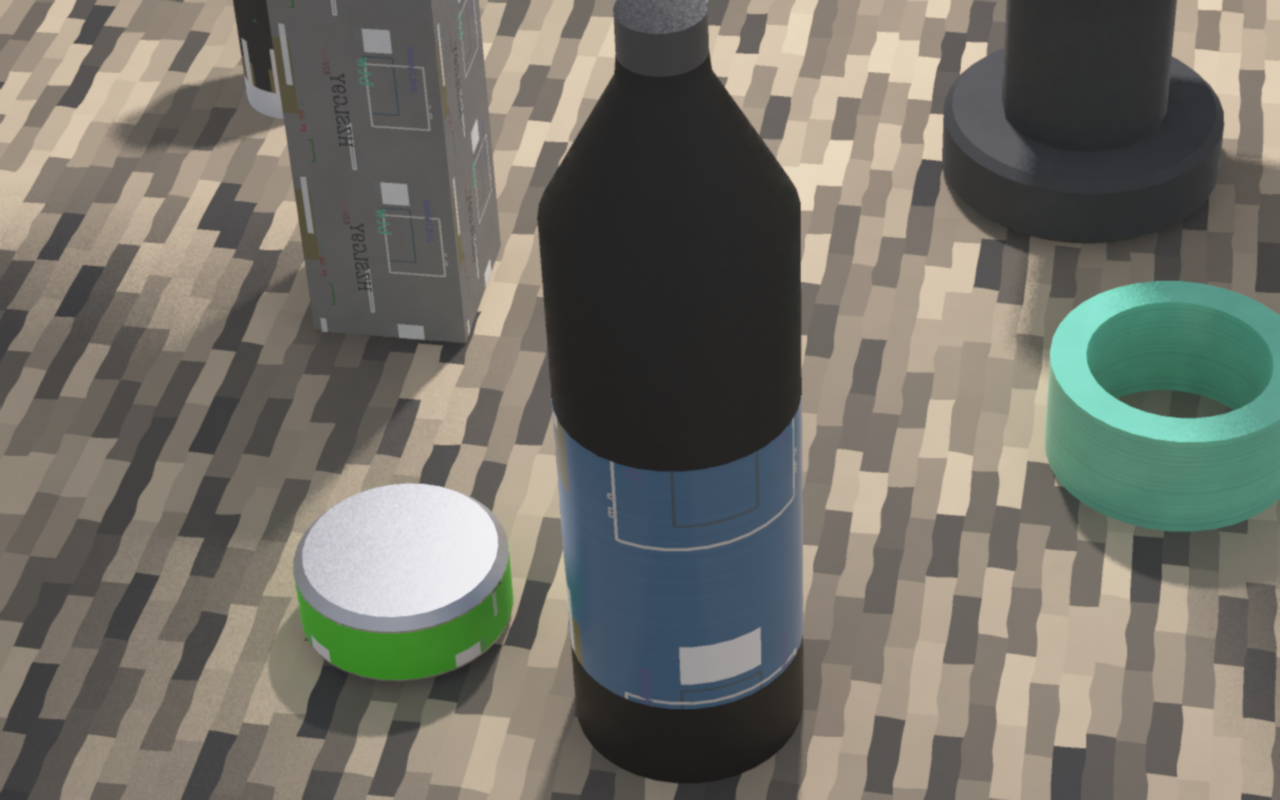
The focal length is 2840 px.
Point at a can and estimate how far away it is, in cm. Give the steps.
Pixel: (404, 582)
Endpoints: (297, 593), (510, 571)
Span in the image = √((510 - 297)² + (593 - 571)²) = 214 px
Physical span ≈ 8.3 cm
Depth = focal length · physical span / span in the image = 2840 · 8.3 / 214 = 110.1 cm
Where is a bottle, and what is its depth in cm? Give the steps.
Pixel: (677, 412)
Endpoints: (551, 392), (801, 390)
Span in the image = √((801 - 551)² + (392 - 390)²) = 250 px
Physical span ≈ 8.6 cm
Depth = focal length · physical span / span in the image = 2840 · 8.6 / 250 = 97.7 cm
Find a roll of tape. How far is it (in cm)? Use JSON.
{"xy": [1157, 451], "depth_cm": 113.0}
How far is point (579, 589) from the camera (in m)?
1.025
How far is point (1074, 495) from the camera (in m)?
1.173
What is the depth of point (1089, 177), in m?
1.286
